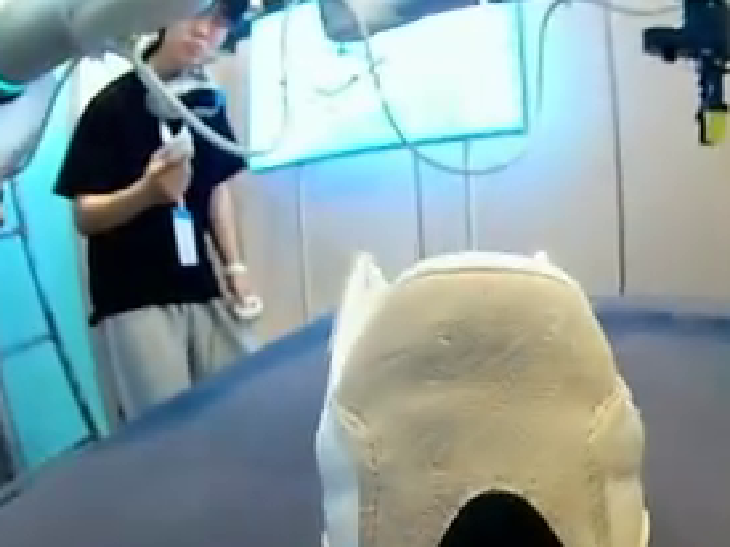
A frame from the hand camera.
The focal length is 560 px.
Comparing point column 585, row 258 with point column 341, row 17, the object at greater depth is point column 585, row 258.
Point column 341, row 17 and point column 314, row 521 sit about 0.75 m from each other.
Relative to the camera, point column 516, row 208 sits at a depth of 1.97 m.
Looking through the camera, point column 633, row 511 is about 0.10 m away.
